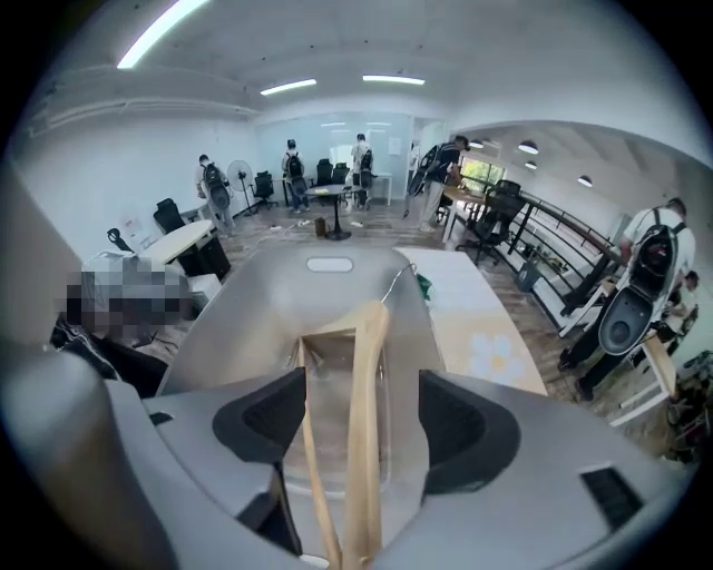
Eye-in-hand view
What's the camera depth reading for the spot at pixel 261,239? Tell me briefly.
Maybe 2.84 meters.
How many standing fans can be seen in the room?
Just one.
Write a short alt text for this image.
Fisheye gripper view of a wooden hanger above a grey tub, with people wearing backpacks in a bright office behind.
What distance separates the container at 324,291 from the camera? Tell me briefly.
0.31 meters from the camera.
Which one is less deep in the scene, the spot at pixel 300,332 or the spot at pixel 245,180? Answer in a sentence.
The spot at pixel 300,332 is nearer the lens.
Checking: how far is the spot at pixel 274,205 from my camera right now? Answer in a sentence.
It's about 4.78 meters away.
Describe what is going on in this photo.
A fisheye view from a gripper shows a wooden clothes hanger between its dark fingertips, over a grey plastic tub. Beyond it is a bright room with tables, black office chairs and a wood-look floor. Several people wearing backpacks are standing around the room, many of them at tables.
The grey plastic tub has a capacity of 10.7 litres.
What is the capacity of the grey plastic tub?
The grey plastic tub has a capacity of 10.7 litres.
